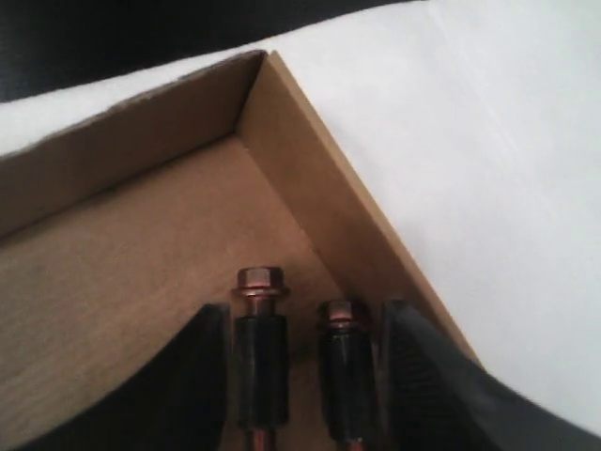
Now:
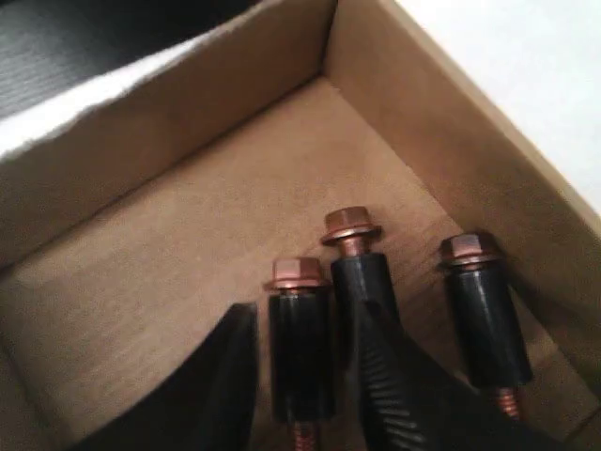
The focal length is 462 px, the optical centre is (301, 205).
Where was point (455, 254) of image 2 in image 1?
[331, 317]
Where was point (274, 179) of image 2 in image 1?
[177, 229]
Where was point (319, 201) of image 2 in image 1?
[218, 254]
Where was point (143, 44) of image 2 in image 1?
[58, 77]
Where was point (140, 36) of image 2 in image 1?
[57, 68]
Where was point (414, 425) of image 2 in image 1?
on the gripper
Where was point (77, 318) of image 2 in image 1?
out of view
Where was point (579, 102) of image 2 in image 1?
[451, 190]
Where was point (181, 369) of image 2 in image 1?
on the gripper
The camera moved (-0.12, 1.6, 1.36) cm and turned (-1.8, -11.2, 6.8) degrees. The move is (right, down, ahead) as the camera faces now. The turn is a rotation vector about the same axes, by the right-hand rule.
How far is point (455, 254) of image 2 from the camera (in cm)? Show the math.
In image 1: (331, 317)
Lens distortion: small
With the camera's turn undone = (331, 317) rotated by (1.8, 11.2, -6.8) degrees = (436, 295)
Shift in y = 295 - 254 = 41 px
Pixels from centre = 295 - 205 = 90 px
Depth = (focal length * move down - pixels from centre * move ahead) / shift = (462 * 1.6 - 90 * 1.36) / 41 = (739.2 - 122.4) / 41 = 616.8 / 41 = 15.0 cm
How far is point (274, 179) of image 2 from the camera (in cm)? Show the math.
In image 1: (177, 229)
Lens distortion: small
With the camera's turn undone = (177, 229) rotated by (1.8, 11.2, -6.8) degrees = (273, 223)
Shift in y = 223 - 179 = 44 px
Pixels from centre = 223 - 205 = 18 px
Depth = (focal length * move down - pixels from centre * move ahead) / shift = (462 * 1.6 - 18 * 1.36) / 44 = (739.2 - 24.48) / 44 = 714.72 / 44 = 16.2 cm
